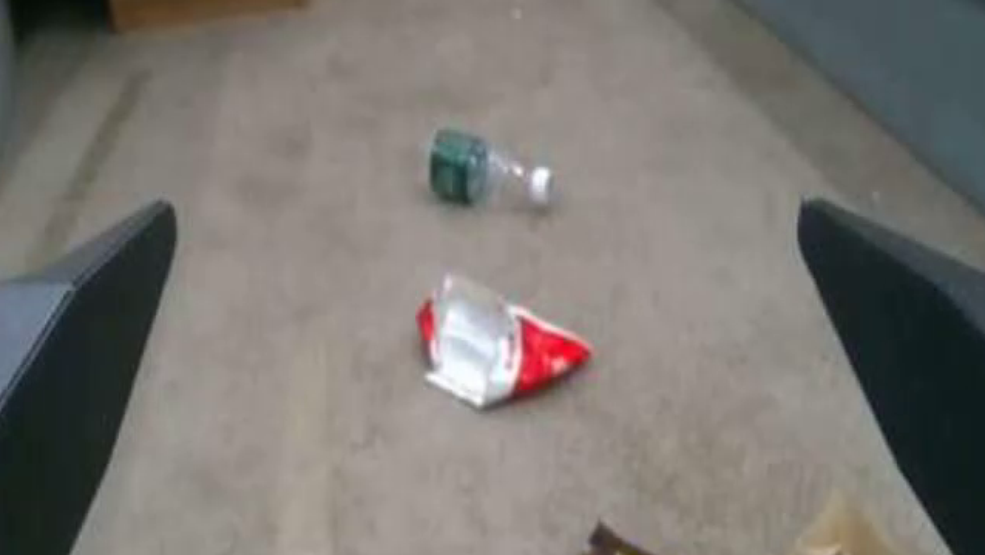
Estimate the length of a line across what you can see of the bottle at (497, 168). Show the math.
Real size ≈ 14.4 cm
Opposite edges: (429, 166), (550, 171)
Apparent size = √((550 − 429)² + (171 − 166)²) = 121 px
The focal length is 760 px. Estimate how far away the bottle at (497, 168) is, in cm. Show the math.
Depth = focal length × real size ÷ apparent size = 760 × 14.4 ÷ 121 = 90.4 cm
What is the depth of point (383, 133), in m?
1.093
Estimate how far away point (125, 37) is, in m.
1.510
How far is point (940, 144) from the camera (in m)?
0.855
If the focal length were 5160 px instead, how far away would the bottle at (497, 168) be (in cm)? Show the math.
Depth = focal length × real size ÷ apparent size = 5160 × 14.4 ÷ 121 = 614.1 cm
